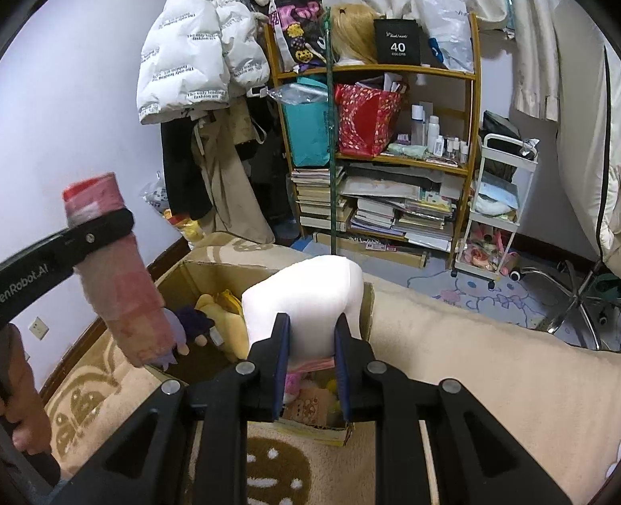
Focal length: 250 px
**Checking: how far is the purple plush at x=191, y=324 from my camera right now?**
The depth is 23.6 cm.

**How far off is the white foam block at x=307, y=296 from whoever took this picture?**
That's 12.2 cm.

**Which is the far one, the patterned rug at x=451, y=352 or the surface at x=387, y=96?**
The surface at x=387, y=96, it's more distant.

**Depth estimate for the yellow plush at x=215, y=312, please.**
Its depth is about 27.5 cm.

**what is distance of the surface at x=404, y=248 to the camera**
The surface at x=404, y=248 sits about 98.1 cm away.

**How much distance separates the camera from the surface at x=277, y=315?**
11.4 cm or so.

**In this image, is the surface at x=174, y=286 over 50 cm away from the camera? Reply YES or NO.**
NO

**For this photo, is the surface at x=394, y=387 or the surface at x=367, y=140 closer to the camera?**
The closer one is the surface at x=394, y=387.

